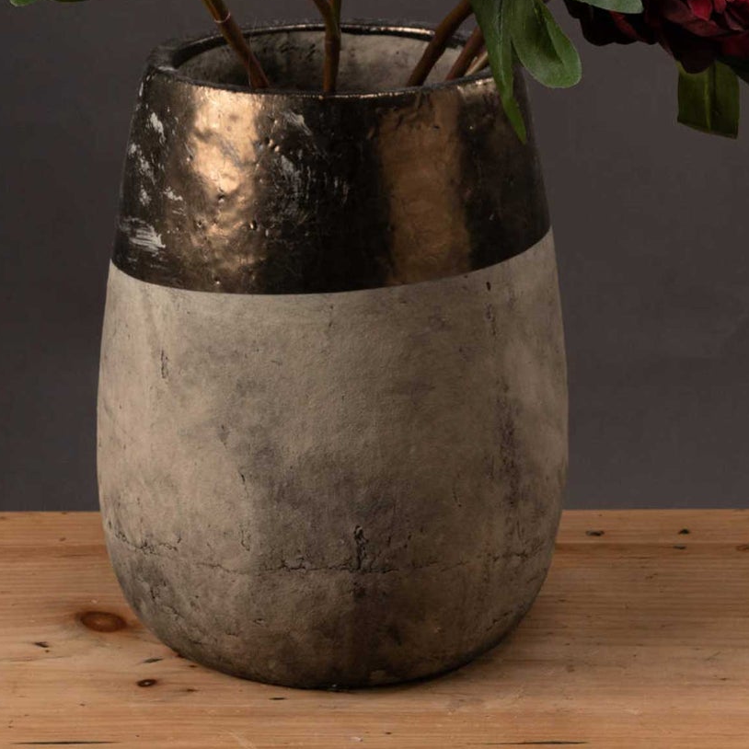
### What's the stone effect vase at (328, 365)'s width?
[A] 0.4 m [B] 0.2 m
[B] 0.2 m

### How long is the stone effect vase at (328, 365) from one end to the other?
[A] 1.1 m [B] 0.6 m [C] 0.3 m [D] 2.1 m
[C] 0.3 m

